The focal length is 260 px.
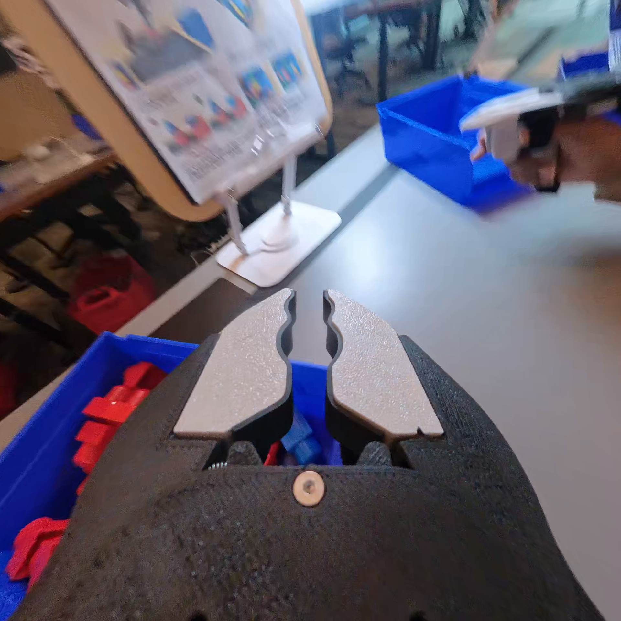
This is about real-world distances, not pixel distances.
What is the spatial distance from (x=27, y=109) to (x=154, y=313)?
4.241ft

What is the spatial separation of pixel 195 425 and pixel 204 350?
29 mm

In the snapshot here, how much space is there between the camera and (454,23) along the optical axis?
3718 millimetres

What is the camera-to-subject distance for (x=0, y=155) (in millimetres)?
1049

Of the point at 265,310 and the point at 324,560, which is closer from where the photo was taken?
the point at 324,560

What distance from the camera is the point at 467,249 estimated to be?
0.41 m

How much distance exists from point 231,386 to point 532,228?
20.37 inches

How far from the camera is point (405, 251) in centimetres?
43.2

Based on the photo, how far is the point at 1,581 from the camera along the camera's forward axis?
202mm

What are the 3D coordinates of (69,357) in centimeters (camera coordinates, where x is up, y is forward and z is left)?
(-27.2, 149.4, 138.1)

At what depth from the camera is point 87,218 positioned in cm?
187.6

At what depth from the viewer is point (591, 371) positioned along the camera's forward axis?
27.2 centimetres

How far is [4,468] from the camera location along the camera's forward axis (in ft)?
0.76

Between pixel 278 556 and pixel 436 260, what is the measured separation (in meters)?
0.43

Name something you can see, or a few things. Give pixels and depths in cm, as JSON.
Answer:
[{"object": "blue bin", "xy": [40, 433], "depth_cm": 25.2}]

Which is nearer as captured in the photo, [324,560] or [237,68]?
[324,560]

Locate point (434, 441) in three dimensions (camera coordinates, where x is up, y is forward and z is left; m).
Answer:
(-0.032, 0.062, -0.030)

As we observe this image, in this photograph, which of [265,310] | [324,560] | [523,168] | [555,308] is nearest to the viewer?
[324,560]
